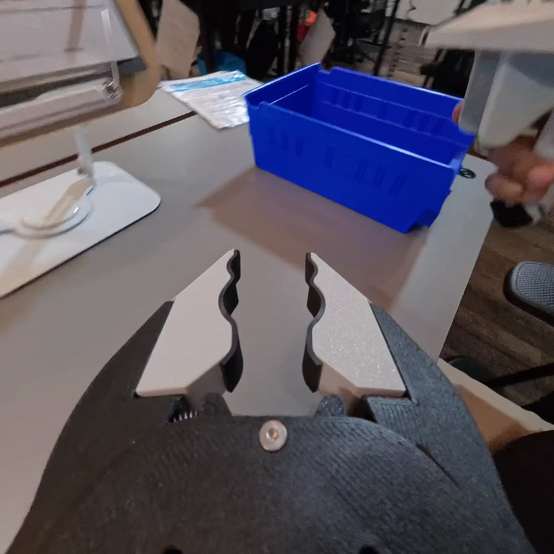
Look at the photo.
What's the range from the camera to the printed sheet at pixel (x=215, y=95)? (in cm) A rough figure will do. ~56 centimetres
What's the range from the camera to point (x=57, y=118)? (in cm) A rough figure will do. ~19 centimetres
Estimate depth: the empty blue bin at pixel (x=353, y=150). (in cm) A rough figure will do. ~28 centimetres
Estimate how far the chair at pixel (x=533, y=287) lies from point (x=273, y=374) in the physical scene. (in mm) ~293 millimetres
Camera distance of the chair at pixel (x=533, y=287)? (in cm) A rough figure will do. ~25 centimetres
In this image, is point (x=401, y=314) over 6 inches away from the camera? yep
